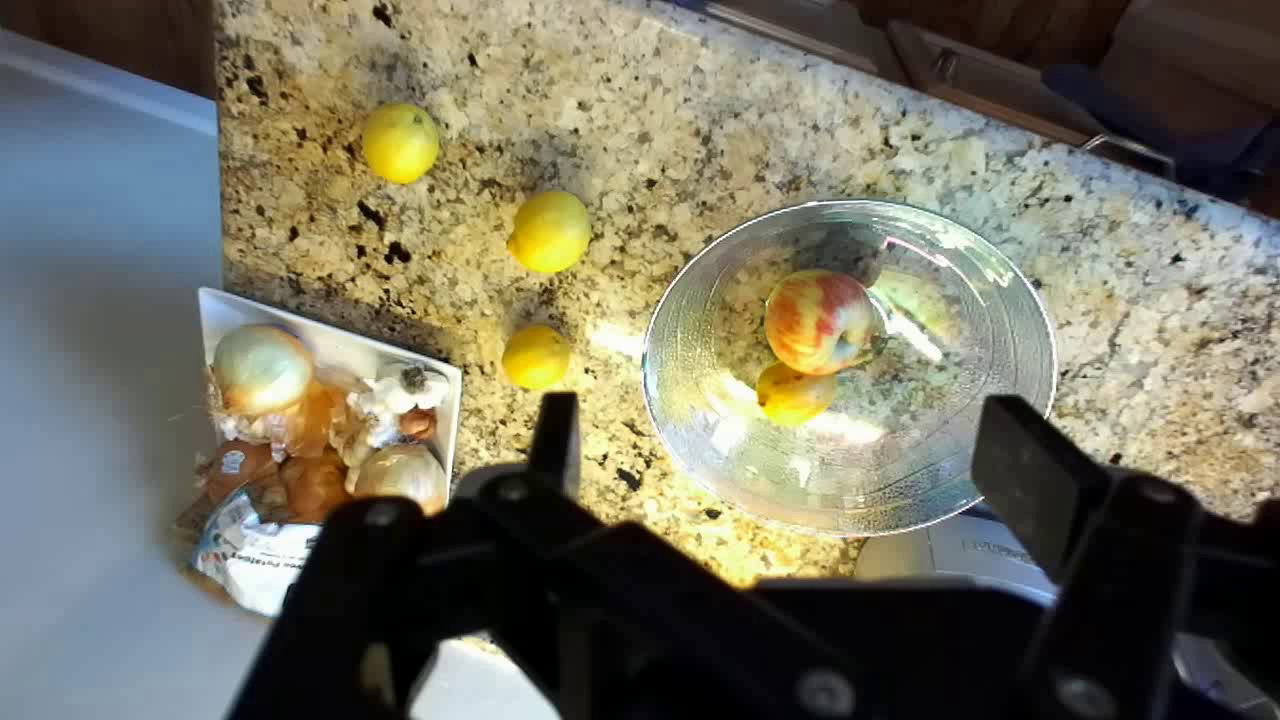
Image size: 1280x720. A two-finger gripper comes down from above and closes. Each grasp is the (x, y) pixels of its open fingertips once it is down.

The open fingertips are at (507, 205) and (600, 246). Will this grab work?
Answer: Yes

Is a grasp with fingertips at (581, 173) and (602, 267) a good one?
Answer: No

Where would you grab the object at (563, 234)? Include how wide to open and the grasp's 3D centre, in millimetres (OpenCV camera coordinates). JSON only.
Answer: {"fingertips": [[515, 194], [591, 262]], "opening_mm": 82, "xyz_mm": [-74, -109, 601]}

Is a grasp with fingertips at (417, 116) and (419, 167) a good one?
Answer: No

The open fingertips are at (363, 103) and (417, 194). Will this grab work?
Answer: Yes

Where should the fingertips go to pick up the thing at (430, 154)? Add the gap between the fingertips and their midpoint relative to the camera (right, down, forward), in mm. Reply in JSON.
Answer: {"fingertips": [[378, 93], [433, 184]], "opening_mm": 79, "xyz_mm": [-192, -179, 592]}

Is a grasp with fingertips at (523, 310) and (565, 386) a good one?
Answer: Yes

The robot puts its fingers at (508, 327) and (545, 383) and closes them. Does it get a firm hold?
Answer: Yes

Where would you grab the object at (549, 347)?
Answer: [[504, 329], [575, 374]]

